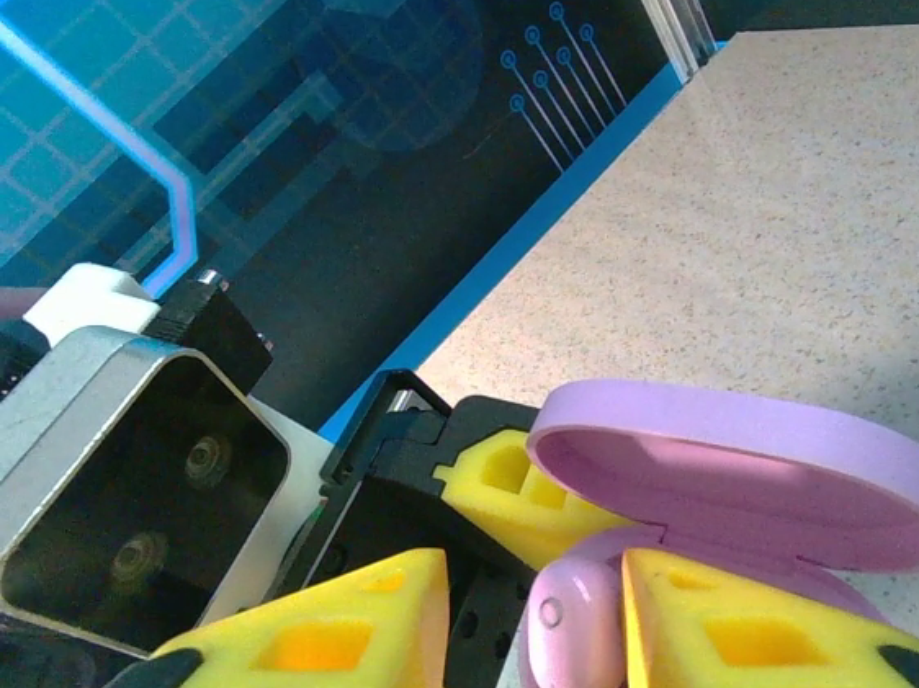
How far ahead of the fingertips, along the approach axis, is the lid?
About 0.012 m
Which direction, left or right, aligns the end effector with the lid?
Right
How big is the gap between the gripper tips and the lilac earbud?
About 0.014 m
What is the up/down distance the TCP must travel in the tool frame to align with the lid?
Up: 0.011 m
